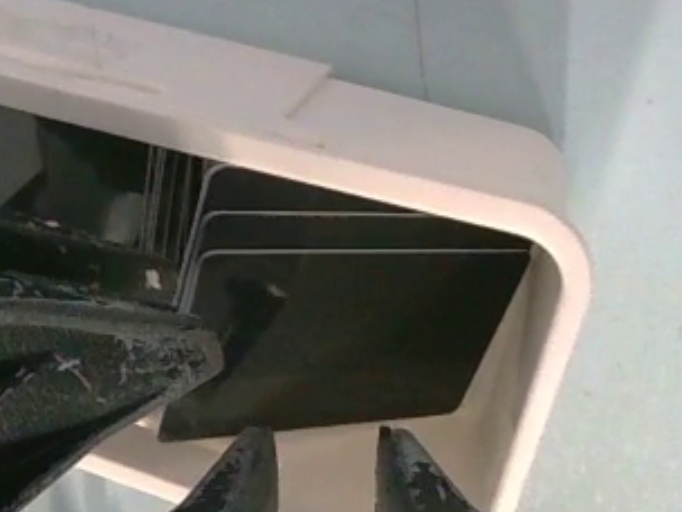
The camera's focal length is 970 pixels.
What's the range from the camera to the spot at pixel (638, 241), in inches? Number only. 9.1
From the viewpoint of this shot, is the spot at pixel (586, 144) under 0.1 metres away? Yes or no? no
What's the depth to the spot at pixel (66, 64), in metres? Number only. 0.198
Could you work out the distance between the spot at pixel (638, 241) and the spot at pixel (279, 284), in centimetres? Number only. 8.8
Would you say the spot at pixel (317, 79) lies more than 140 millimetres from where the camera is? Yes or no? yes
